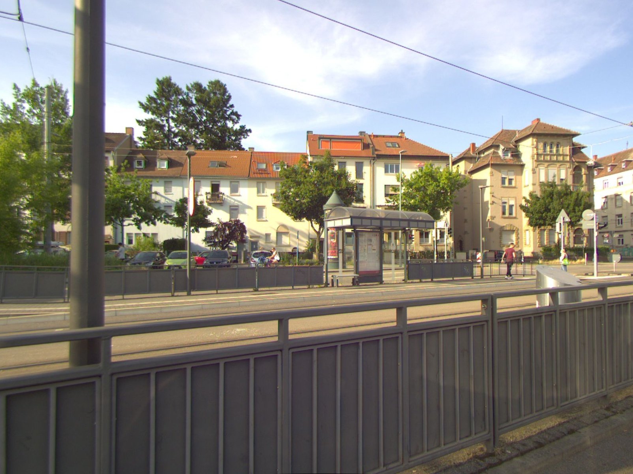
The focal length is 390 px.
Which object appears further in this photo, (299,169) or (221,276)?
(299,169)

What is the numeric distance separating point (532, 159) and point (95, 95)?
5652 cm

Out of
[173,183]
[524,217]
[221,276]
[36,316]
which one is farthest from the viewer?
[173,183]

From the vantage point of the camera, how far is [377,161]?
163 feet

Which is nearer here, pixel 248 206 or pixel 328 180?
pixel 328 180

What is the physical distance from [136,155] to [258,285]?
4065 centimetres

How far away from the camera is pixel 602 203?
69649 millimetres

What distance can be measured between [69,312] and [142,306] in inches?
58.9

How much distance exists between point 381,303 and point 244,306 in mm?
3732

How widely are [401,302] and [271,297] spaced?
12.2ft

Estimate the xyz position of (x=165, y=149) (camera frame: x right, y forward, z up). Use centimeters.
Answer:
(-1967, 5153, 1100)

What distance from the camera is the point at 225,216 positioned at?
158 feet

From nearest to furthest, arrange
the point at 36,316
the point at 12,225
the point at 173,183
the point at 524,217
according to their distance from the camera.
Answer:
the point at 36,316 → the point at 12,225 → the point at 524,217 → the point at 173,183

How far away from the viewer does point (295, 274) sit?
14.9 metres

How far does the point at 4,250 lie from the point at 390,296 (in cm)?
1868

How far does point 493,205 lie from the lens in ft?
167

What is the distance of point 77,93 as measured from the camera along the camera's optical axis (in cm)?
146

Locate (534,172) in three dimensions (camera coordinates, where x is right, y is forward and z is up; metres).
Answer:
(28.02, 49.46, 7.90)

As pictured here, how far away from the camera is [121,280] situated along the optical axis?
473 inches

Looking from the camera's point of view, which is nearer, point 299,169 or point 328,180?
point 328,180

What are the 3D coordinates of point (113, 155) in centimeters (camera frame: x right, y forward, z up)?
(-2415, 4692, 929)

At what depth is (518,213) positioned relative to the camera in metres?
51.4

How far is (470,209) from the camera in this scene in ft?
183
